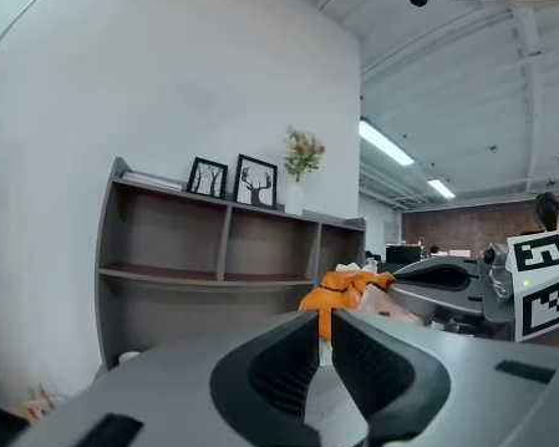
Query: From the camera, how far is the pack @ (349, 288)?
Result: 7.4 in
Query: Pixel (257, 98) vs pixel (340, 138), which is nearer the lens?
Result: Pixel (257, 98)
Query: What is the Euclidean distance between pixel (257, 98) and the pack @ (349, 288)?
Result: 32.5 in
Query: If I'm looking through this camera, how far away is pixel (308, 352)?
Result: 3.8 in
